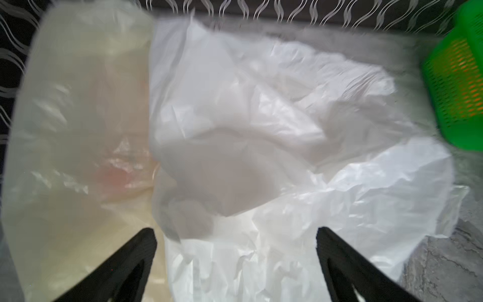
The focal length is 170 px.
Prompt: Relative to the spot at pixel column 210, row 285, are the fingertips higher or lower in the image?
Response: Higher

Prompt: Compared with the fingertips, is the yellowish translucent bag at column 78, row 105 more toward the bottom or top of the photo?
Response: Top

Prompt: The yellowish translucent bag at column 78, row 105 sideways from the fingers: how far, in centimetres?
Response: Left 17.6 cm

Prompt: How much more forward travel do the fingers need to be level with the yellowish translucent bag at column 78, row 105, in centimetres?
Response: 12.2 cm

